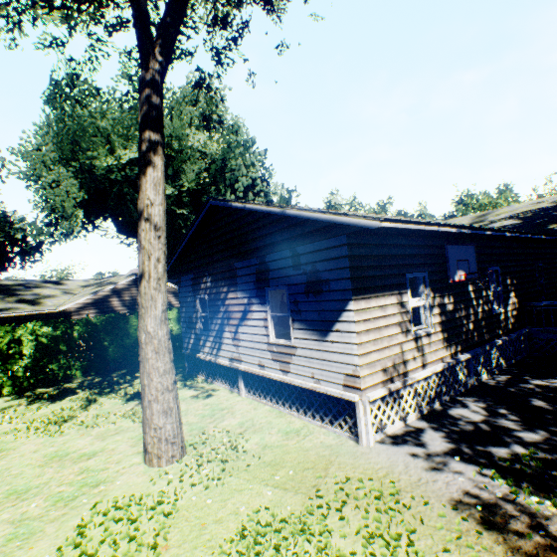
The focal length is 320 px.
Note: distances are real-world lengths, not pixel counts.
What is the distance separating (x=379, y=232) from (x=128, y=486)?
7.15 metres

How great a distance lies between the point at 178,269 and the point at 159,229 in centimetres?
801

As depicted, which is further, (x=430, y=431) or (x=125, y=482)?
(x=430, y=431)

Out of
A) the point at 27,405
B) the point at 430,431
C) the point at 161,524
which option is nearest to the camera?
the point at 161,524

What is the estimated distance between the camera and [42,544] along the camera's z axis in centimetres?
454

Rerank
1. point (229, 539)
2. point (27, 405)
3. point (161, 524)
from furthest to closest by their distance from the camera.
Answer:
point (27, 405) → point (161, 524) → point (229, 539)

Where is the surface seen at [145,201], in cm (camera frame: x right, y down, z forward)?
(-293, -169, 694)

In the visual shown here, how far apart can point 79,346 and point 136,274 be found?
919cm

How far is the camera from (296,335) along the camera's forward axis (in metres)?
8.24

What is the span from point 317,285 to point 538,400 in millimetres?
6546

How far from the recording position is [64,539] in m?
4.61

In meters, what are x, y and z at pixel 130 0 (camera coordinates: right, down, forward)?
(-3.19, -5.99, 6.85)

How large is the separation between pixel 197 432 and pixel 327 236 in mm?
5924

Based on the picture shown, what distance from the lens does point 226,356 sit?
11.4m

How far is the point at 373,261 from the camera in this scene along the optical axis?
24.0 feet

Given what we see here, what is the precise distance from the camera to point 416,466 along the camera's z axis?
19.2 ft

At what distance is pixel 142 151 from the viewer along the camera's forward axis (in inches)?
277

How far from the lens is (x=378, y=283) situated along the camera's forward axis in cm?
736

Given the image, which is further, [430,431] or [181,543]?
[430,431]

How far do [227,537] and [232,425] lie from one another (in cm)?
403

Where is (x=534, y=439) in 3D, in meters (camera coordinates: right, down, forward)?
(5.12, 3.22, 6.52)

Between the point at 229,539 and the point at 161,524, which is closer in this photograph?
the point at 229,539

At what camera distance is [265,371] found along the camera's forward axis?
9422 mm
